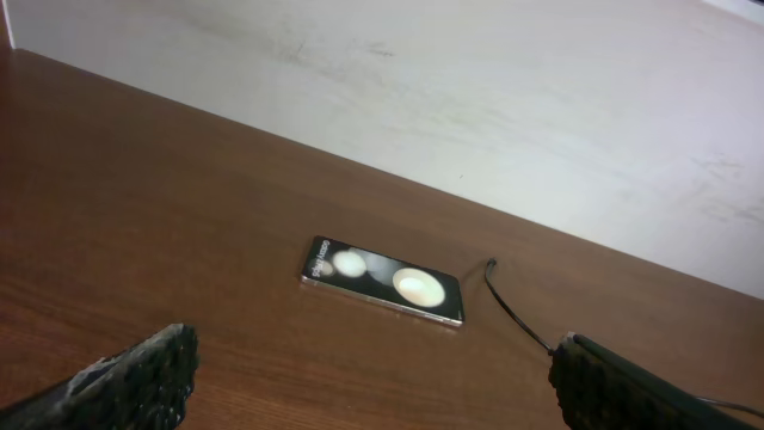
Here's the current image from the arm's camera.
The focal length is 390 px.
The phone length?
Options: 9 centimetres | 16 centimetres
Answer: 16 centimetres
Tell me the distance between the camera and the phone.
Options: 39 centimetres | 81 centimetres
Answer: 39 centimetres
